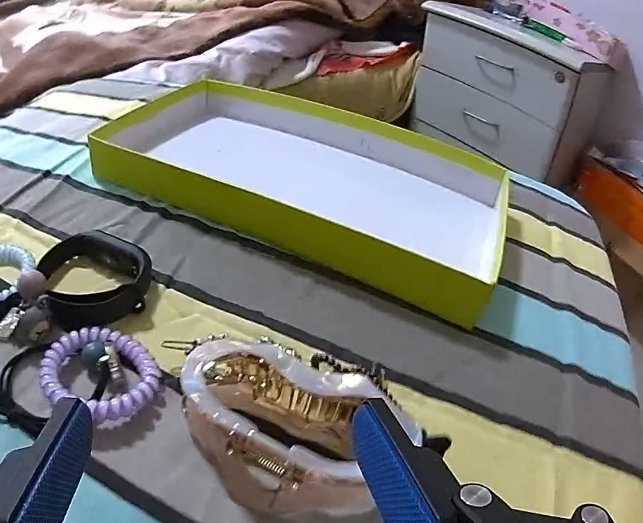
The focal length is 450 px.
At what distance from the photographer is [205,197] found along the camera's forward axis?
0.838 ft

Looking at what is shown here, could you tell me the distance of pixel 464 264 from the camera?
27.3 cm

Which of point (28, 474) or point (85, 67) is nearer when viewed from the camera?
point (28, 474)

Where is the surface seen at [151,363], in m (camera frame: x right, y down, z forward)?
(-0.071, 0.043, 0.176)

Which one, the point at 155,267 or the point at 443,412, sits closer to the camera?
the point at 443,412

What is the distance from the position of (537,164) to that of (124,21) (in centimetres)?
106.2

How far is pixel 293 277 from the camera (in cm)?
24.1

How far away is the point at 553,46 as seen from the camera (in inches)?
32.02

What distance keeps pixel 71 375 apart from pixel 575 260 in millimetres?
337

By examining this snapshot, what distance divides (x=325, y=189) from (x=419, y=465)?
0.791ft

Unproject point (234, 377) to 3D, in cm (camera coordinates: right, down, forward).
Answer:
(-3.0, 4.1, 15.4)

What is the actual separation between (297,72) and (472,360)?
795 millimetres

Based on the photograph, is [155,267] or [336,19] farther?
[336,19]

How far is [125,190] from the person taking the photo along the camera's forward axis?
0.283 m

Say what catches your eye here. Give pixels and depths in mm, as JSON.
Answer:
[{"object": "shallow lime-green box", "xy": [296, 218], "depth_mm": 236}]

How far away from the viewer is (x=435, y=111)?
103.2cm

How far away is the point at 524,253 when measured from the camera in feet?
0.970

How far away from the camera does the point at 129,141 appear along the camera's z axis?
1.031ft
